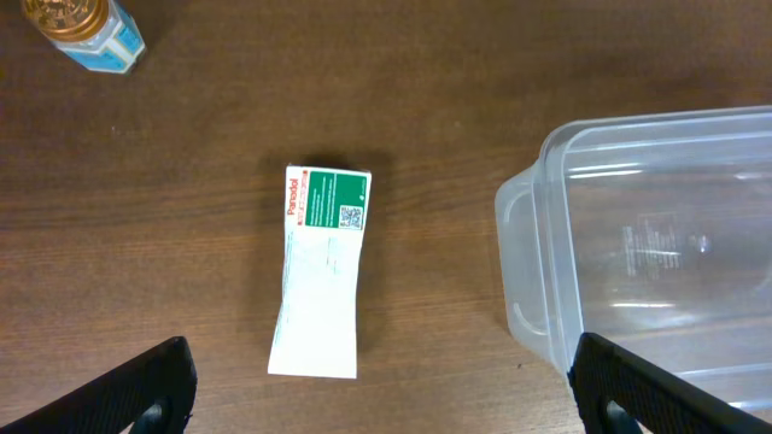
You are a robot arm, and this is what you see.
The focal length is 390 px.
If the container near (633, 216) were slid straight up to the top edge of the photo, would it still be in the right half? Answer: Yes
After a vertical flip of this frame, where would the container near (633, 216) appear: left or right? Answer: Right
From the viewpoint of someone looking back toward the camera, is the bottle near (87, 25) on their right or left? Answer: Right
